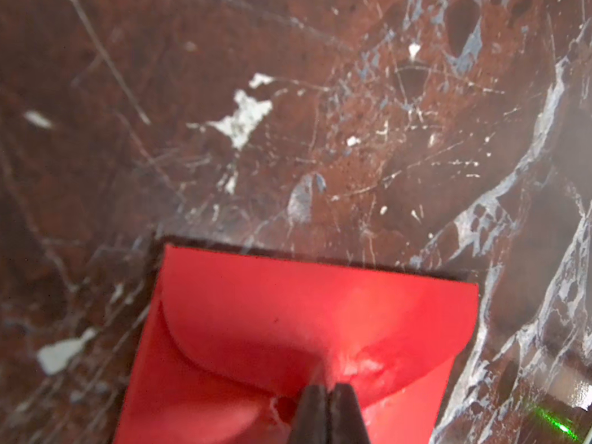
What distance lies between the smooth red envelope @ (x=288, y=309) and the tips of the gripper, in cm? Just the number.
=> 2.7
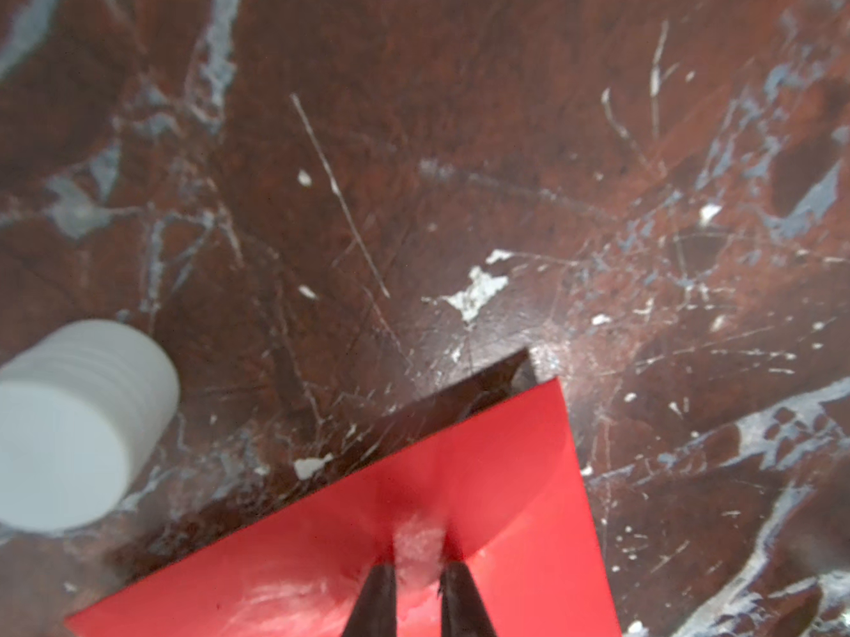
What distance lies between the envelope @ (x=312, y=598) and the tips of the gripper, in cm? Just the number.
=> 2.6
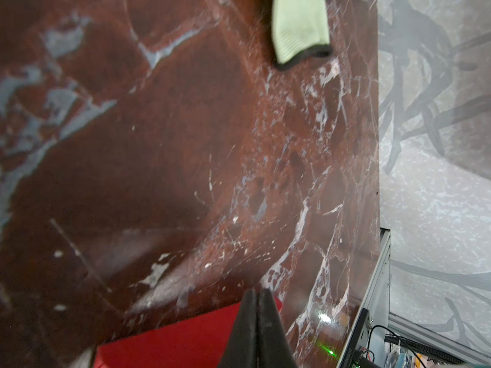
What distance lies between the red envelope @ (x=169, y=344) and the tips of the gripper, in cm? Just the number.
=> 4.5
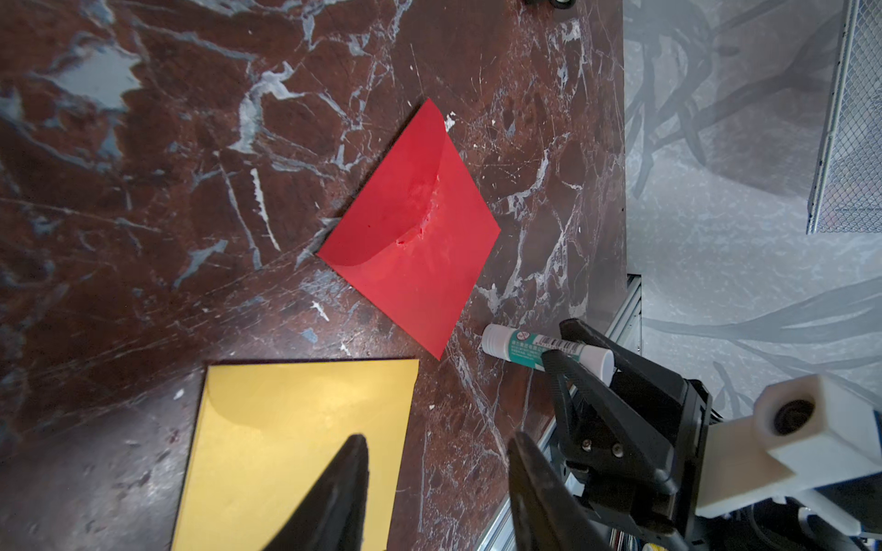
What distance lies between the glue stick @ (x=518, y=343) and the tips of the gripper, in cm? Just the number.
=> 14.3
